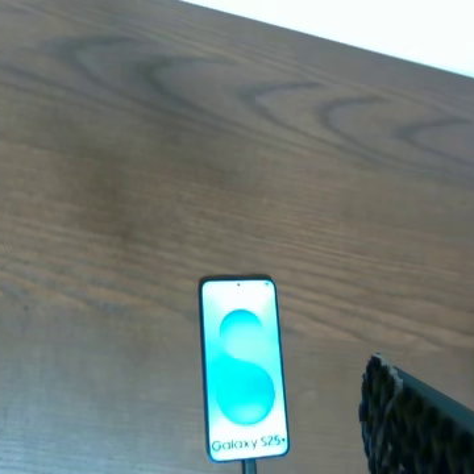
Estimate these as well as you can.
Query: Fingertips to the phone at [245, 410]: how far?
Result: 31 centimetres
